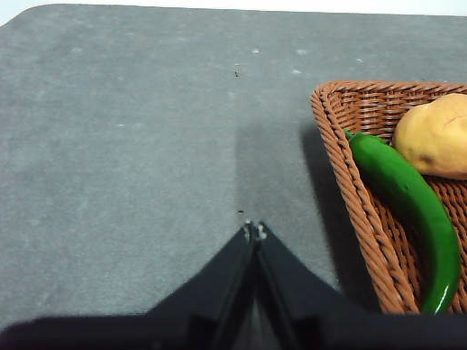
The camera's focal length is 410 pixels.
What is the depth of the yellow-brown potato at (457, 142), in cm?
31.4
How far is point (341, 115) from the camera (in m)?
0.35
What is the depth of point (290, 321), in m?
0.08
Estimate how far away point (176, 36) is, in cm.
60.3
